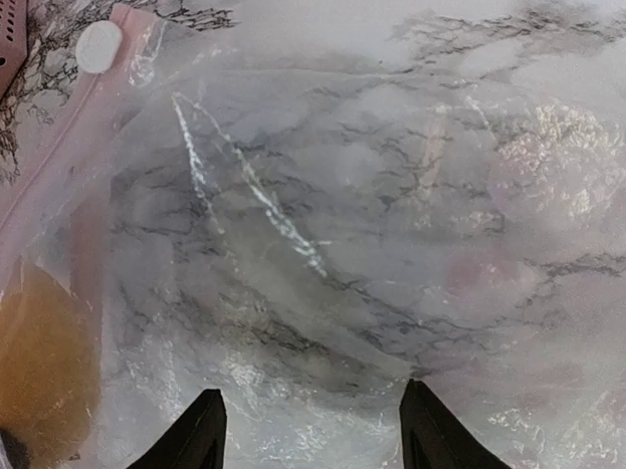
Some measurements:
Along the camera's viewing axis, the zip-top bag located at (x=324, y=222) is 121 millimetres out.
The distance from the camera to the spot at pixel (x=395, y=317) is 113 millimetres.
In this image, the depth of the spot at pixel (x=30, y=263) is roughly 178 millimetres.
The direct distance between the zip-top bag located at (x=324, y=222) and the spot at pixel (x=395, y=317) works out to 41 millimetres.
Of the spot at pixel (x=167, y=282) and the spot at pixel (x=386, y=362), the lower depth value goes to the spot at pixel (x=386, y=362).
